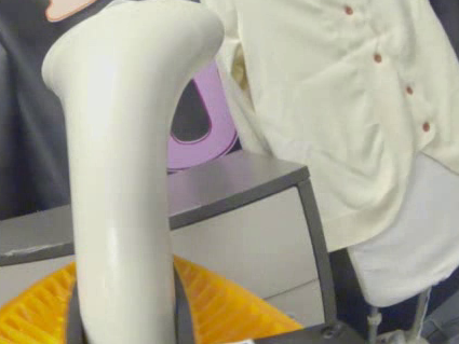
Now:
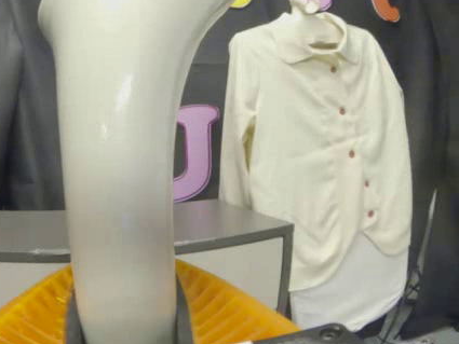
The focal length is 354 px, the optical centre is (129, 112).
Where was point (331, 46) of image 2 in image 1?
out of view
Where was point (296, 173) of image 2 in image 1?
[312, 97]
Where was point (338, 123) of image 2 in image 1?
[348, 25]
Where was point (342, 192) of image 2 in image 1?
[380, 107]
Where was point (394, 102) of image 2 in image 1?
out of view
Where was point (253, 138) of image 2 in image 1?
[246, 69]
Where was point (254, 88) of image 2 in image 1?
[230, 13]
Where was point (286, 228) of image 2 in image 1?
[297, 173]
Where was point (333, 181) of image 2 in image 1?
[363, 97]
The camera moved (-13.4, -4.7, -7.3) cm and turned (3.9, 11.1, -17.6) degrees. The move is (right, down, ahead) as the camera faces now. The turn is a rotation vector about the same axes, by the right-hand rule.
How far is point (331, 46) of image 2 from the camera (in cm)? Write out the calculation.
In image 1: out of view, so can't triangulate
Estimated depth ≈ 65.7 cm
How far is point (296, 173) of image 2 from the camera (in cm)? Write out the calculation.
In image 1: (312, 97)
Lens distortion: too large to triangulate
Estimated depth ≈ 56.8 cm
